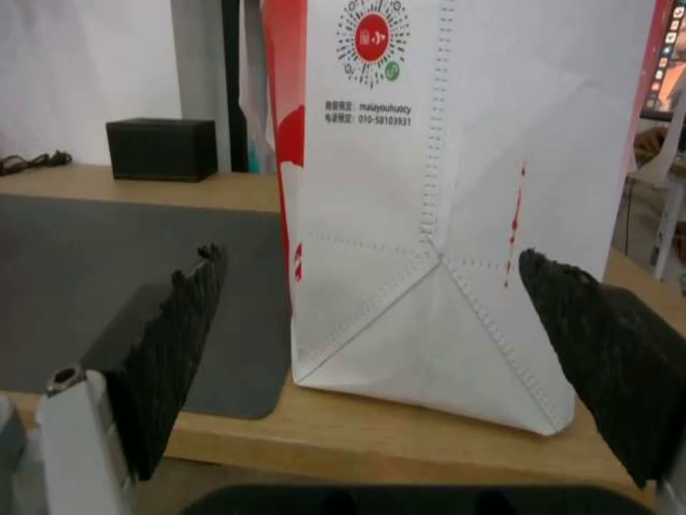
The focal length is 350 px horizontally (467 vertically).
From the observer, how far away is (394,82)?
0.209m

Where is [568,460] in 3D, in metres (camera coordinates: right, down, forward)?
(0.153, 0.103, 0.234)

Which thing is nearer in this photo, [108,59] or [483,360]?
[483,360]

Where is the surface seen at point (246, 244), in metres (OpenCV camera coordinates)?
(-0.142, -0.016, 0.516)

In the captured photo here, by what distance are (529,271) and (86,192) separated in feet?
2.723

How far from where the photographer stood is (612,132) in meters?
0.192

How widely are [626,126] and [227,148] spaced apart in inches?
40.02

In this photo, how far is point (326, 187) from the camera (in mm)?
233

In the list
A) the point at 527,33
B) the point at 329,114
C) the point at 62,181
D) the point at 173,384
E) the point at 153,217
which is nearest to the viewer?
the point at 173,384

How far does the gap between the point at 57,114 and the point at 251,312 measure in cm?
88.9

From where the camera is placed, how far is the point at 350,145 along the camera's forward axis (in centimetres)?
22.3

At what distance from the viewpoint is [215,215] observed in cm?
61.0

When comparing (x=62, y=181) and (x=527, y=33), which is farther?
(x=62, y=181)

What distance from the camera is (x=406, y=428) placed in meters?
0.250

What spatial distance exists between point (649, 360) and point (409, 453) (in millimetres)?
184

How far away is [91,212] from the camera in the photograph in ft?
1.973

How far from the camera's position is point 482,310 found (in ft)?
0.734

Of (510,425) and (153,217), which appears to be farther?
(153,217)

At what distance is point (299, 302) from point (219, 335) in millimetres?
117

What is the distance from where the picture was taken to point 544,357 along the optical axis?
8.83 inches

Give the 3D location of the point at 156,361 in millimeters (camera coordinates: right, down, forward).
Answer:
(-43, 18, 81)

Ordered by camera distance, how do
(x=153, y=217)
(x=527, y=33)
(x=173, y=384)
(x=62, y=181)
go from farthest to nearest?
1. (x=62, y=181)
2. (x=153, y=217)
3. (x=527, y=33)
4. (x=173, y=384)

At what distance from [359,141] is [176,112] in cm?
79.5
